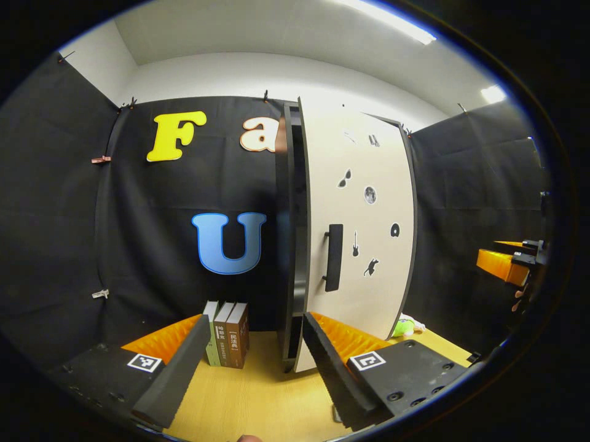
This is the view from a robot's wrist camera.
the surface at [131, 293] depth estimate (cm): 59
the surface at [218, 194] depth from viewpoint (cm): 80
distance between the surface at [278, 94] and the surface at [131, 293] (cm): 142
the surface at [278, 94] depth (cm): 92
